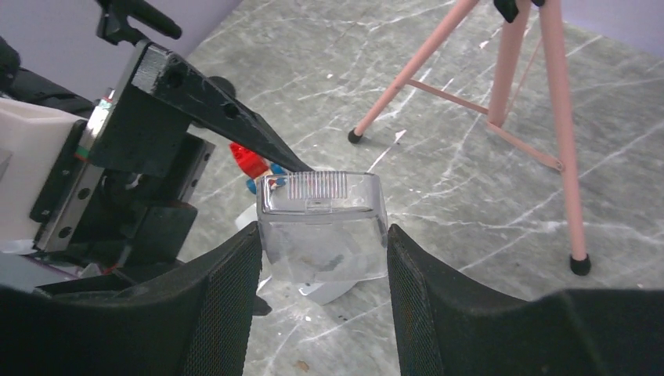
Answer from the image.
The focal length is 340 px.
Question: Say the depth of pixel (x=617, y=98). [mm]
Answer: About 439 millimeters.

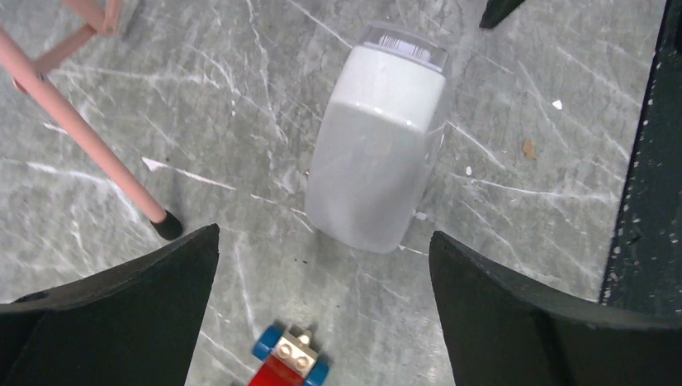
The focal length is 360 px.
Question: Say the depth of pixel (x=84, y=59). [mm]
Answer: About 358 millimeters.

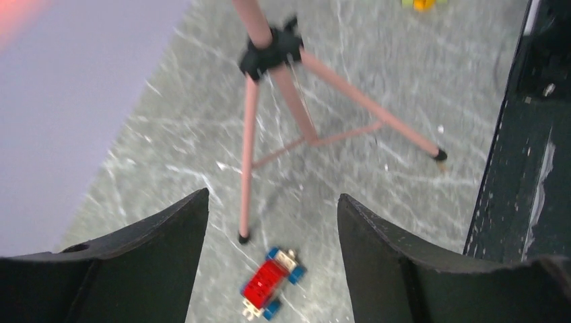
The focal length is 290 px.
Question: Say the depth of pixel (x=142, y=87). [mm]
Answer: About 679 millimeters.

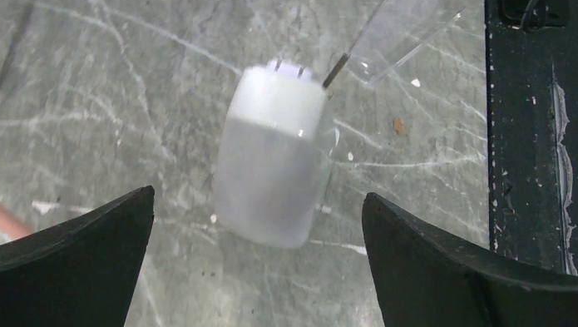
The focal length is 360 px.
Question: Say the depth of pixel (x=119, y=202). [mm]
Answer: About 120 millimeters.

